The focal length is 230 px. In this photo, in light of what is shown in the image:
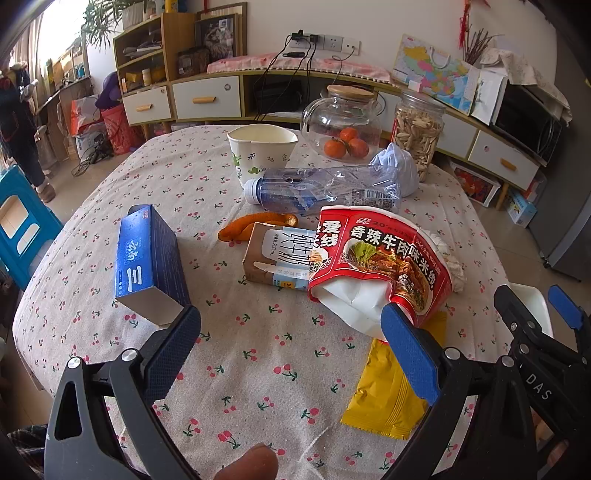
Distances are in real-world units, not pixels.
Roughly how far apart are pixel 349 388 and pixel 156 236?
214 mm

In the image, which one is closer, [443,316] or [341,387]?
[341,387]

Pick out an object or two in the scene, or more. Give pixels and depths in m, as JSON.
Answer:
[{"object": "paper cup", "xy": [262, 150], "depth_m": 0.248}, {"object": "crushed bottle", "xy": [318, 190], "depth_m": 0.225}, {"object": "milk carton", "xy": [277, 259], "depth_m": 0.205}, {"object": "blue box", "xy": [150, 255], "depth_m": 0.159}, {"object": "yellow wrapper", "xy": [388, 391], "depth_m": 0.137}, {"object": "red noodle bowl", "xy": [384, 259], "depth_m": 0.158}]

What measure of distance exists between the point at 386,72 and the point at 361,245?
3.001 ft

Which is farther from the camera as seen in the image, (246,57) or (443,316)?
(246,57)

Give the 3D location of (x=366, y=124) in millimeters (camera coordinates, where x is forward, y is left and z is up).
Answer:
(343, -131, 209)

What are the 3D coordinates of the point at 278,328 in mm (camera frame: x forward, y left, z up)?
(187, 11, -72)

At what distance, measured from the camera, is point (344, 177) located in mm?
224

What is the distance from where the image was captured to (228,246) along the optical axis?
9.41 inches

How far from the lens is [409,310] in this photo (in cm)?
12.9

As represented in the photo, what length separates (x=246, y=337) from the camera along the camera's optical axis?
0.590ft

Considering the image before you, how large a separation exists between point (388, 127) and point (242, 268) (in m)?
0.868

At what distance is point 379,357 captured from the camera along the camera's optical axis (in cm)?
16.4

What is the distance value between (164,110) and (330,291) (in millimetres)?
1219

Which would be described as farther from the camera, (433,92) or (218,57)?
(218,57)

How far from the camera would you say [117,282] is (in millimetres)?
142

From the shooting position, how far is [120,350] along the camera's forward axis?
152mm

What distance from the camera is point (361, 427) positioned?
0.121 metres
